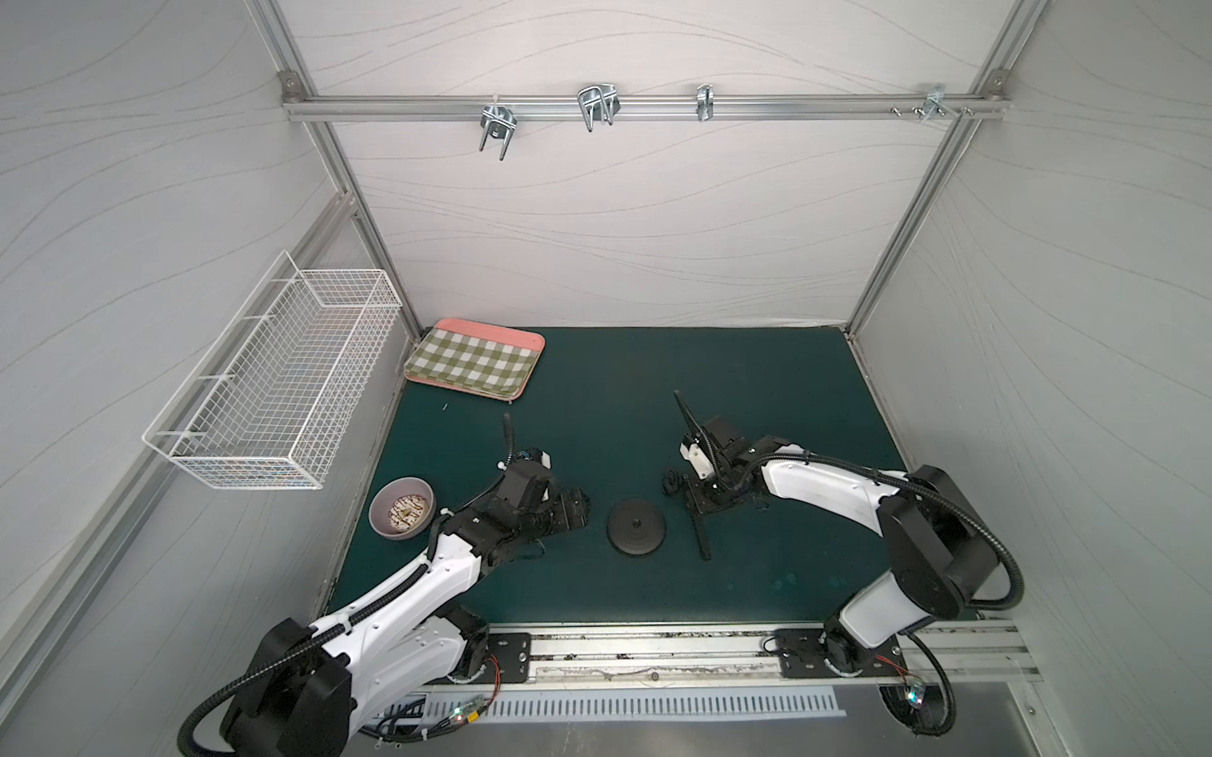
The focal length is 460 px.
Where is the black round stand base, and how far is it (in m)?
(632, 528), 0.882 m
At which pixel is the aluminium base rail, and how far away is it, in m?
(577, 662), 0.761 m
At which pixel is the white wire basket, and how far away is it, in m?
(274, 396), 0.702 m
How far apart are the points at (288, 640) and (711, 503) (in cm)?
60.1
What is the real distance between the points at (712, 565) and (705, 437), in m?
0.285
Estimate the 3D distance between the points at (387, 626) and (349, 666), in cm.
4.6
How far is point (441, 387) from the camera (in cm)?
111.2
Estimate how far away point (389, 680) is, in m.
0.518
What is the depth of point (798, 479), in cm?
59.4
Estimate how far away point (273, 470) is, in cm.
56.4
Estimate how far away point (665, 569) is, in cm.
85.5
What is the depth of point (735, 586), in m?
0.832
